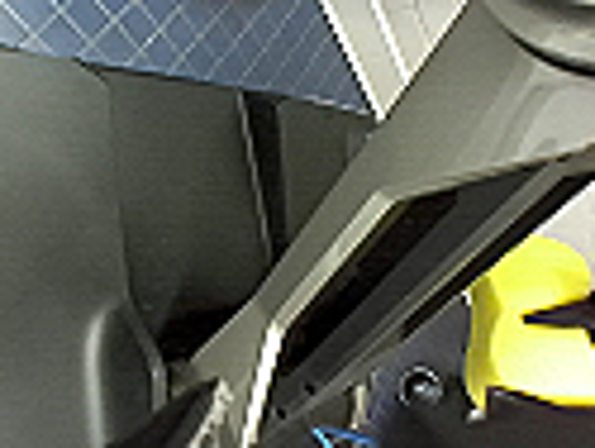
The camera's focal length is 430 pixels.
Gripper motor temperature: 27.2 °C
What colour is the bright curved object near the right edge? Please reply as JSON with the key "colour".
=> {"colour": "yellow"}
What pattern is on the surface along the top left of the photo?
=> A grid of pale crossing lines
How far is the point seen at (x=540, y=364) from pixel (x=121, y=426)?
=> 41.6 cm
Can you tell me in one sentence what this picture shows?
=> It is a blurry close-up of grey and black angled parts, with a blue surface crossed by pale lines at the top and a bright object at the lower right.
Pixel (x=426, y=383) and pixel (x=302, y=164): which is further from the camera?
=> Pixel (x=426, y=383)
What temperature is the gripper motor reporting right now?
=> The gripper motor is reporting 27.2 °C.
